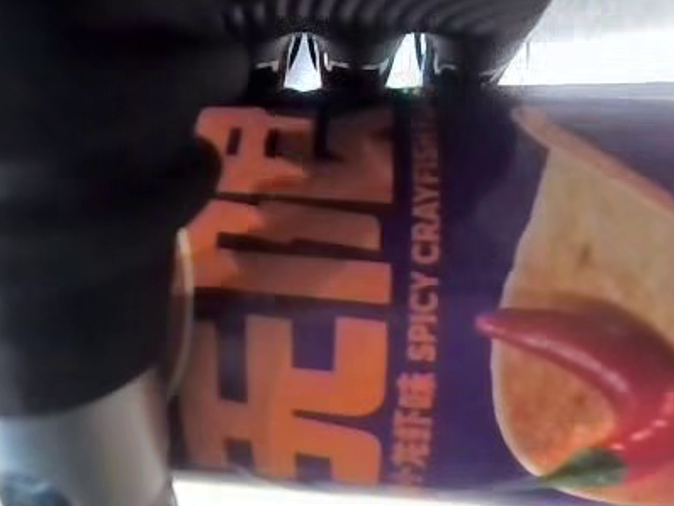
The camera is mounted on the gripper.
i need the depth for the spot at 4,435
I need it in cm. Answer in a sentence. Its depth is about 6 cm.
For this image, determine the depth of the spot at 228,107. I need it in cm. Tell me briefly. Approximately 9 cm.
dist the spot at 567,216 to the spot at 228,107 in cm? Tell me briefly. Around 6 cm.
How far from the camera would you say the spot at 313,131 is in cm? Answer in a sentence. That's 9 cm.
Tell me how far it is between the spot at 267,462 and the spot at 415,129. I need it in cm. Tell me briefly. About 6 cm apart.
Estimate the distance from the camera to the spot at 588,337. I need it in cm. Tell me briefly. 8 cm or so.
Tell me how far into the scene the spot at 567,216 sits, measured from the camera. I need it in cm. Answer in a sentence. It's 8 cm away.
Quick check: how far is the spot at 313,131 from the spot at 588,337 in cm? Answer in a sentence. My estimate is 5 cm.
